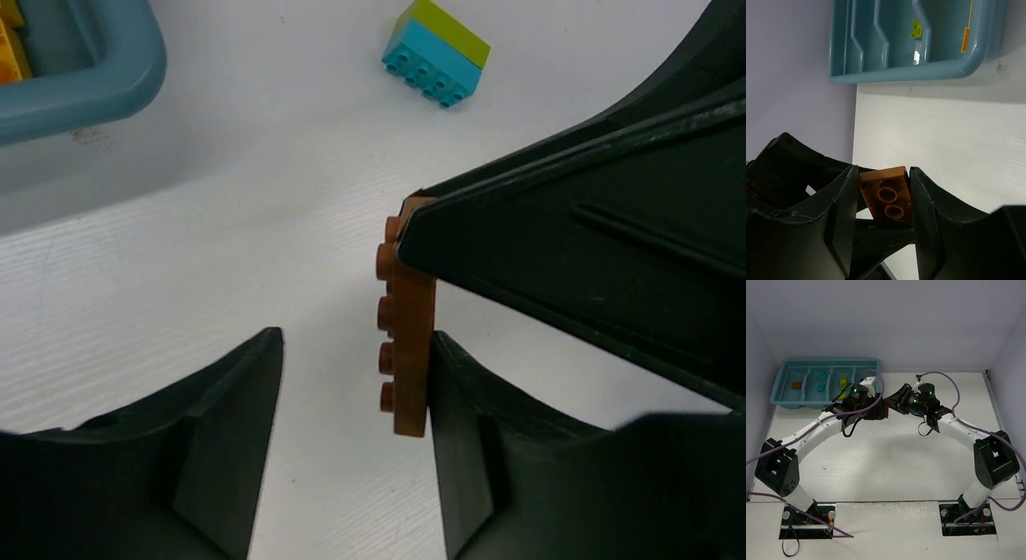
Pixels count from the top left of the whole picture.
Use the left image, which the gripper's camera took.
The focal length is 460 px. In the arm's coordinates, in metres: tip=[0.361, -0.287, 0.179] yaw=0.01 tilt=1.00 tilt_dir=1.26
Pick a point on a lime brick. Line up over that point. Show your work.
Lime brick: at (450, 32)
Spot straight below the gripper: (351, 339)
Gap right in the image ≈ 0.121 m
Gap up in the image ≈ 0.197 m
Image right, in the arm's axes = (cos(yaw), sin(yaw)) = (cos(0.01), sin(0.01)) = (1.000, 0.010)
Image up, in the arm's axes = (-sin(yaw), cos(yaw)) = (-0.010, 1.000)
Move = gap right × image right + gap up × image up = 0.121 × (1.000, 0.010) + 0.197 × (-0.010, 1.000) = (0.119, 0.198) m
Goal = tip + move = (0.361, -0.287) + (0.119, 0.198) = (0.480, -0.089) m
Distance to move = √(0.119² + 0.198²) = 0.231 m
Lined up before moving (within 0.02 m)? 0.231 ≥ 0.02, so no
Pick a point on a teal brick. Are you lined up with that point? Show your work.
Teal brick: at (427, 68)
Spot straight below the gripper: (351, 339)
Gap right in the image ≈ 0.106 m
Gap up in the image ≈ 0.171 m
Image right, in the arm's axes = (cos(yaw), sin(yaw)) = (cos(0.01), sin(0.01)) = (1.000, 0.010)
Image up, in the arm's axes = (-sin(yaw), cos(yaw)) = (-0.010, 1.000)
Move = gap right × image right + gap up × image up = 0.106 × (1.000, 0.010) + 0.171 × (-0.010, 1.000) = (0.104, 0.172) m
Goal = tip + move = (0.361, -0.287) + (0.104, 0.172) = (0.465, -0.115) m
Distance to move = √(0.104² + 0.172²) = 0.201 m
Lined up (within 0.02 m)? 0.201 ≥ 0.02, so no
